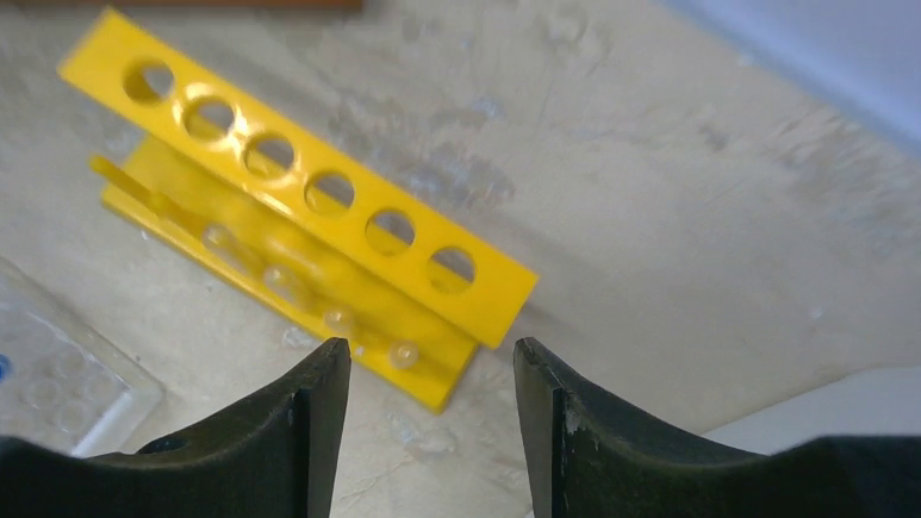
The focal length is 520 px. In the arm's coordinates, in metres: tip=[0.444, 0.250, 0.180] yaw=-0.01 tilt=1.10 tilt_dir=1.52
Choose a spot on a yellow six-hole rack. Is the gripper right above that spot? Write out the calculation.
Yellow six-hole rack: pixel (243, 191)
Where the gripper would land: (411, 374)
Gap right in the picture: about -0.078 m
Gap up in the picture: about 0.074 m
Picture right, in the arm's axes = (cos(yaw), sin(yaw)) = (cos(-0.01), sin(-0.01)) = (1.000, -0.010)
Picture up, in the arm's axes = (-sin(yaw), cos(yaw)) = (0.010, 1.000)
Move = gap right * picture right + gap up * picture up = -0.078 * (1.000, -0.010) + 0.074 * (0.010, 1.000) = (-0.077, 0.075) m
New position = tip + move = (0.444, 0.250) + (-0.077, 0.075) = (0.367, 0.325) m
Length of the move = sqrt((-0.077)^2 + 0.075^2) = 0.107 m
Lined up (within 0.02 m)? 0.107 >= 0.02, so no
